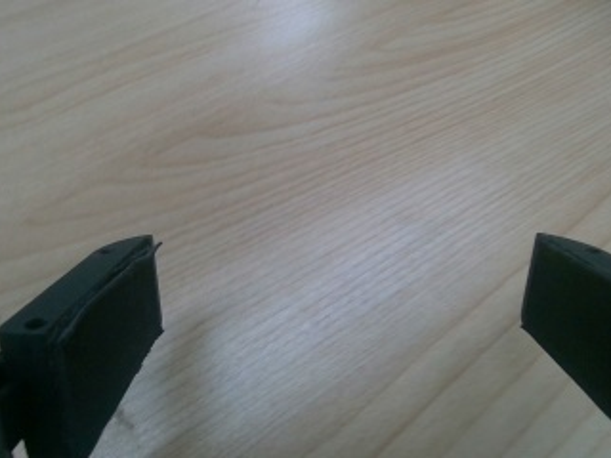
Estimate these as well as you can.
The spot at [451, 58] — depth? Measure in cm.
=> 17.6 cm from the camera.
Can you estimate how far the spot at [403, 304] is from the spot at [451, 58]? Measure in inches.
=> That's roughly 4.4 in.
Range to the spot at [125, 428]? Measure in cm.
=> Looks like 10.5 cm.
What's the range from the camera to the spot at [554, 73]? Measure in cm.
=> I'd say 17.6 cm.
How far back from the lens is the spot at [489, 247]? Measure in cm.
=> It's about 13.6 cm away.
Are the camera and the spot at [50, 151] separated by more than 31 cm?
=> no
